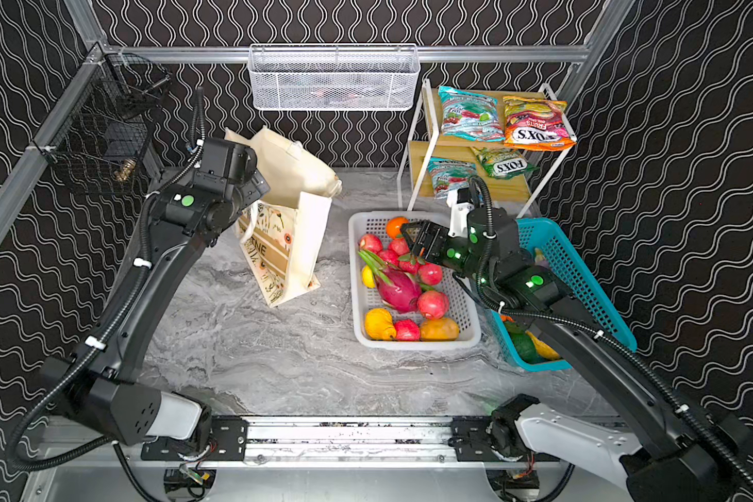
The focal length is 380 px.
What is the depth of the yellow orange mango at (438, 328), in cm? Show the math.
Opposite edges: (419, 328), (458, 328)
Physical size ~ 8.4 cm
Size in the image = 458 - 419 = 39 px
Depth = focal length * physical size / size in the image = 380 * 8.4 / 39 = 81.8 cm
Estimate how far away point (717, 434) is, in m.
0.39
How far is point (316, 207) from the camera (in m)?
0.82
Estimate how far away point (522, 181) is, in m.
0.99
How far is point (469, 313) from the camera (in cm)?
83.1
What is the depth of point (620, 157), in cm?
85.5
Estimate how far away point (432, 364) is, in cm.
85.5
